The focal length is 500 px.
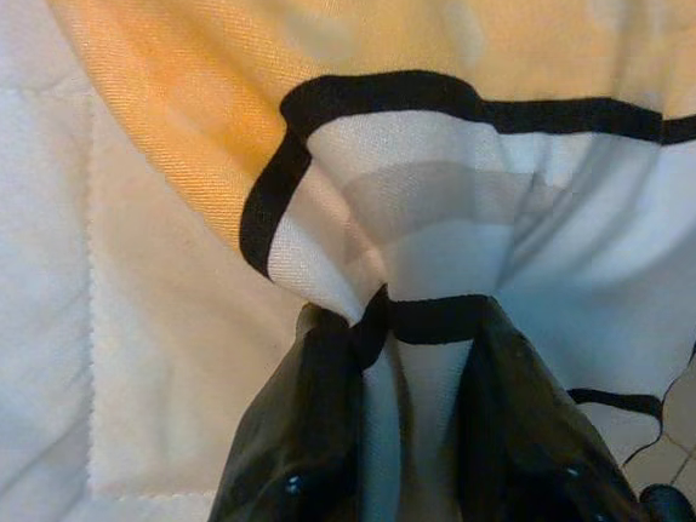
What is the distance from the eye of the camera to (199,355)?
103 millimetres

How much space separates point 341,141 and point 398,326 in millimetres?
28

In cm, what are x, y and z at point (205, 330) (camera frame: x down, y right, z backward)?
(1.4, -2.9, -10.1)

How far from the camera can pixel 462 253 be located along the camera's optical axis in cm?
7.3

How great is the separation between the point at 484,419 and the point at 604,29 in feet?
0.25

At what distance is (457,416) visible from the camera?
7.4 cm

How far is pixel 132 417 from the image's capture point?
0.10m

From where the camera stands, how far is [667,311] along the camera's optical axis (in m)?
0.11

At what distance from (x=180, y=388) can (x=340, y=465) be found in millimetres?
56

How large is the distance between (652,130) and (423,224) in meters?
0.06

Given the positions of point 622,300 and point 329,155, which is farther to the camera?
point 622,300

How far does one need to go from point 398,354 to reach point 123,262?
0.06 metres

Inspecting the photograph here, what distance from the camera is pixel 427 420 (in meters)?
0.07

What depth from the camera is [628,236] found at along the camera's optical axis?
10.3 centimetres

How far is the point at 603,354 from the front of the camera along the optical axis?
4.32 inches

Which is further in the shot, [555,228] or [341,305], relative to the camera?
[555,228]

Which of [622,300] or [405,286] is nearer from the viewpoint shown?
[405,286]

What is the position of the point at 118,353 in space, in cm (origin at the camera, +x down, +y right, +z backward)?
(1.9, -4.7, -10.3)

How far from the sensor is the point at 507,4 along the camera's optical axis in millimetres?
85

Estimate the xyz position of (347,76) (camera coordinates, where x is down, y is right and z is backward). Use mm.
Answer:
(-26, 0, -69)

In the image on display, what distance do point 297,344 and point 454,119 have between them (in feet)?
0.13
